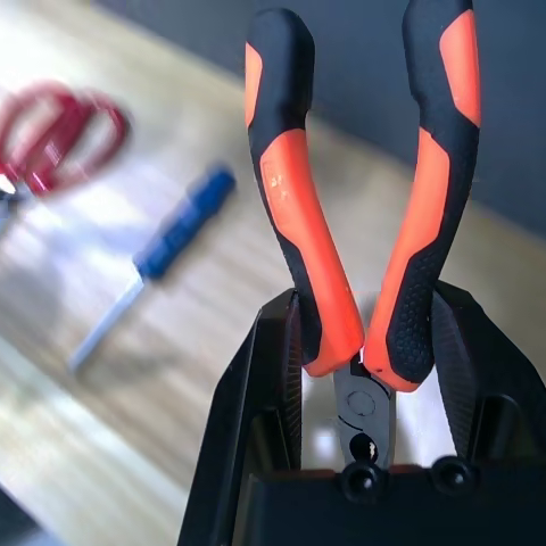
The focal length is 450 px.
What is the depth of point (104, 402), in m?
0.254
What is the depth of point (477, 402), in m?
0.081
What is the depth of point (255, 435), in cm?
7.6
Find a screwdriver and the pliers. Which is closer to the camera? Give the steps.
Screwdriver: pixel (206, 198), depth ≈ 29.6 cm
Pliers: pixel (381, 363), depth ≈ 12.0 cm
Compare the depths: 12.0 < 29.6
Answer: pliers
